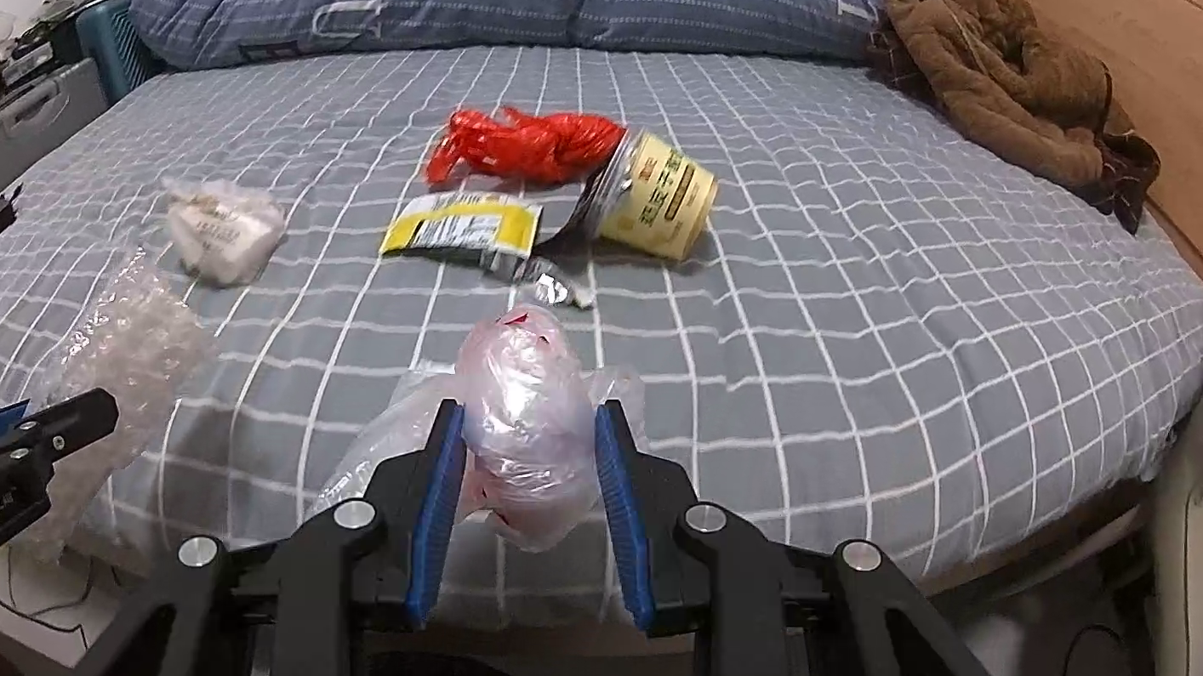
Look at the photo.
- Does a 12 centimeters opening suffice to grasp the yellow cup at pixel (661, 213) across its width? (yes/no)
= Yes
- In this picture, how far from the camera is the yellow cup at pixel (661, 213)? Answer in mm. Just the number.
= 319
